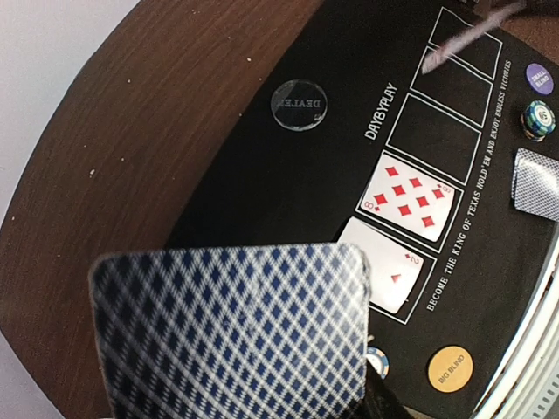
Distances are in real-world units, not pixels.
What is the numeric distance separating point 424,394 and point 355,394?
0.808 feet

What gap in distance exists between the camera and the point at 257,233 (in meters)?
0.285

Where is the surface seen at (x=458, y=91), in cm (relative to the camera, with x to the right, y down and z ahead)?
(19.9, -14.8, 28.0)

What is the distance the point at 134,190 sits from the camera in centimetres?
31.6

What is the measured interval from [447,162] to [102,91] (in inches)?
18.46

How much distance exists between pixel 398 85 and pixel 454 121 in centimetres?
7.4

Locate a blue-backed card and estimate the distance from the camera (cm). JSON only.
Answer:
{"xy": [231, 327], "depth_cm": 5.4}

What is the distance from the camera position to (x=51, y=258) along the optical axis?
1.059 ft

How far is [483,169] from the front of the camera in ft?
0.874

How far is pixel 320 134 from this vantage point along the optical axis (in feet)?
0.966

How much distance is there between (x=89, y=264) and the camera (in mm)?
312

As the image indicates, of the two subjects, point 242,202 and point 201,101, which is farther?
point 201,101

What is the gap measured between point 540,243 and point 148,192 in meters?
0.450

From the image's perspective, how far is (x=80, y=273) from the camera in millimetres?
312

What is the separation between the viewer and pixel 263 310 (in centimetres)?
5.7

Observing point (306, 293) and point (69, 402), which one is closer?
point (306, 293)

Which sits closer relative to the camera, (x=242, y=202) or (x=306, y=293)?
(x=306, y=293)

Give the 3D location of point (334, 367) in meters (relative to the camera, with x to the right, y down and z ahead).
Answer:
(0.011, 0.035, 0.063)
